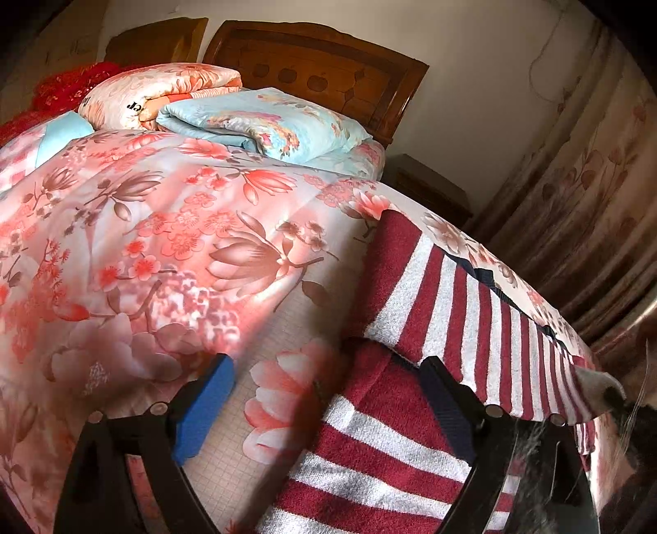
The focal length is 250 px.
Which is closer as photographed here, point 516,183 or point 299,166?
point 299,166

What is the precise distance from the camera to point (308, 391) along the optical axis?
0.398 ft

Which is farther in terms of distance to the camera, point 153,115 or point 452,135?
point 452,135

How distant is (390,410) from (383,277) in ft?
0.281

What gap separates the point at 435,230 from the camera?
0.289 metres

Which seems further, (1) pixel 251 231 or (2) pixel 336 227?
(2) pixel 336 227

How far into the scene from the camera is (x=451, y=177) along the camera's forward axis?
4.370 ft

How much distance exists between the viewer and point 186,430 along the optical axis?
6.5 centimetres

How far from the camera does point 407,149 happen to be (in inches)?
52.79

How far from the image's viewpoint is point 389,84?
40.90 inches

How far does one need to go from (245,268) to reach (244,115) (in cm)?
62.1

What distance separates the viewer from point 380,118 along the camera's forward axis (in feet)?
3.866

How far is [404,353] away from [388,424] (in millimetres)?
40

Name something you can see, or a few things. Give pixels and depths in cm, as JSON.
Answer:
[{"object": "floral bedspread", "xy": [164, 247], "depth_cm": 13.6}, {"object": "dark nightstand", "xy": [426, 189], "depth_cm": 116.6}, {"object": "wooden headboard", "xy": [320, 70], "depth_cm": 107.4}]

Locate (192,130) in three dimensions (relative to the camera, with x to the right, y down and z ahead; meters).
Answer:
(-0.377, -0.435, 0.541)

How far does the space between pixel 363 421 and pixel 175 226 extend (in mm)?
167

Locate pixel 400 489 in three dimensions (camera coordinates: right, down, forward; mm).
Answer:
(35, 98, 88)

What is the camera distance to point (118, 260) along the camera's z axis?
4.64 inches
